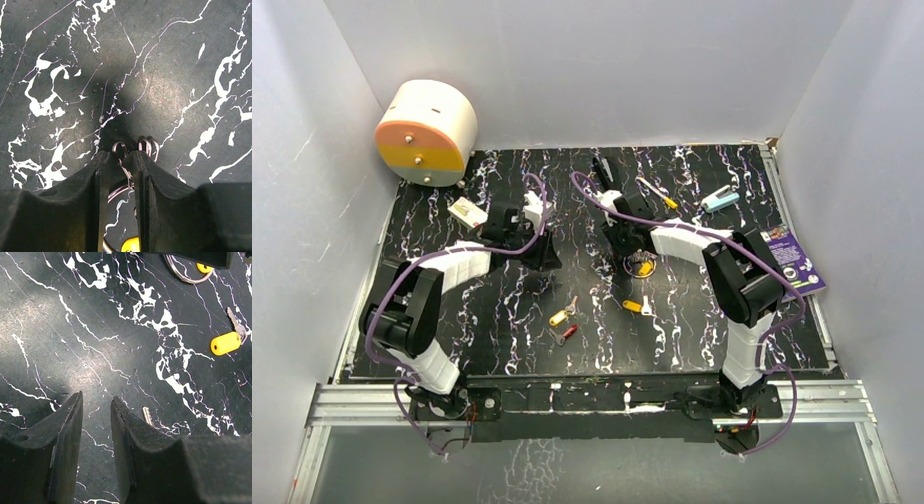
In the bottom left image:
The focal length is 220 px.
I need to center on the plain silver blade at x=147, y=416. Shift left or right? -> Right.
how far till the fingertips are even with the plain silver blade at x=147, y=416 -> ~3cm.
